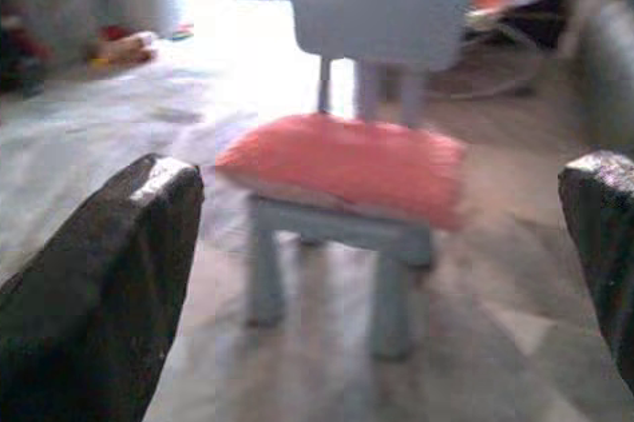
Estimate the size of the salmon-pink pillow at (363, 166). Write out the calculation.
Real span ~ 39.5 cm
Endpoints: (236, 144), (459, 183)
Span in pixels = sqrt((459 - 236)**2 + (183 - 144)**2) = 226 px
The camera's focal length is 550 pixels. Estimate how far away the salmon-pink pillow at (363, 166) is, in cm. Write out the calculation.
Depth = focal length * real span / span in pixels = 550 * 39.5 / 226 = 96.1 cm
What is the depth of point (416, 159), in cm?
93.3
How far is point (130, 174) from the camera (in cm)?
8.6
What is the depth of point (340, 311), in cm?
109.6
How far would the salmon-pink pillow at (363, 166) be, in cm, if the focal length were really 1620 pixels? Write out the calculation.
Depth = focal length * real span / span in pixels = 1620 * 39.5 / 226 = 283.1 cm
